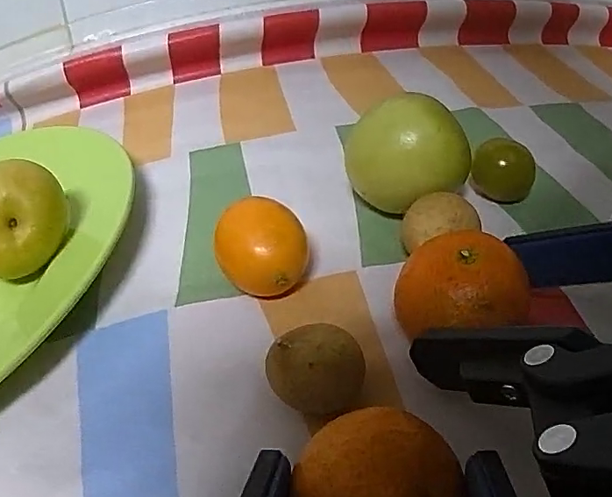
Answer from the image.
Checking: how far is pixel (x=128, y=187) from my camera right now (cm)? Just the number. 22.4
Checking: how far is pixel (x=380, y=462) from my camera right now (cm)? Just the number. 9.9
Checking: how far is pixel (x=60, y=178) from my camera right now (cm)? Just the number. 25.8
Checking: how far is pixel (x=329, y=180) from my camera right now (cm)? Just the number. 24.7
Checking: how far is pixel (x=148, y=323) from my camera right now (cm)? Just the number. 18.8
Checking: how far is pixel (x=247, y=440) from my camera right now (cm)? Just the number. 14.8
